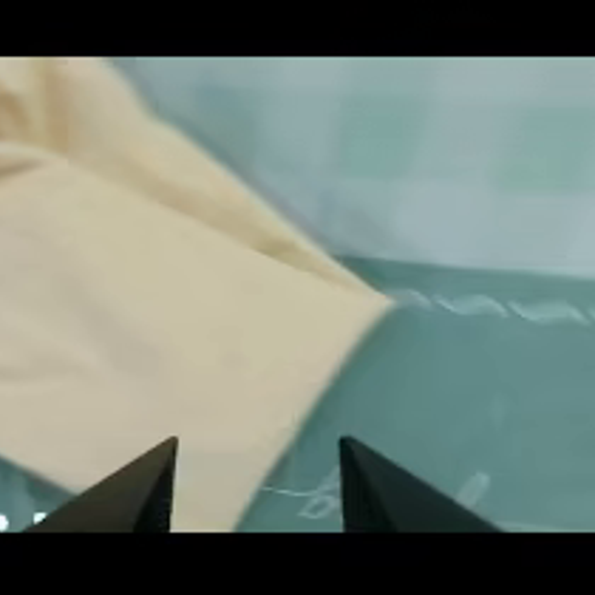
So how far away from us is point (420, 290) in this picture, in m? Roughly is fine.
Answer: About 0.35 metres.
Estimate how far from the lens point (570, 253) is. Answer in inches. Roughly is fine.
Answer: About 13 inches.
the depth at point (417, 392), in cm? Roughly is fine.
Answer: About 35 centimetres.
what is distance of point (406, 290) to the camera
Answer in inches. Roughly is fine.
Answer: About 14 inches.
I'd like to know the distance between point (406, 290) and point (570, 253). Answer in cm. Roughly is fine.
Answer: About 8 centimetres.
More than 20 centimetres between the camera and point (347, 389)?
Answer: Yes.
